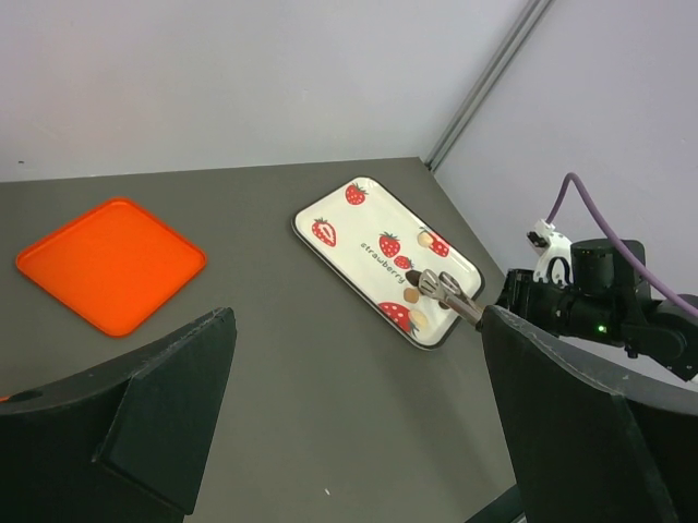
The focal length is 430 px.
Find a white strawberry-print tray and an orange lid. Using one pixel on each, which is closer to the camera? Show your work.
White strawberry-print tray: at (360, 229), depth ≈ 84.4 cm
Orange lid: at (112, 264), depth ≈ 61.2 cm
Compare the depths: 61.2 < 84.4
Closer: orange lid
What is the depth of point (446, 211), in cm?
98.8
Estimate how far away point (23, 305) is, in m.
0.54
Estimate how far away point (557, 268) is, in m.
0.56
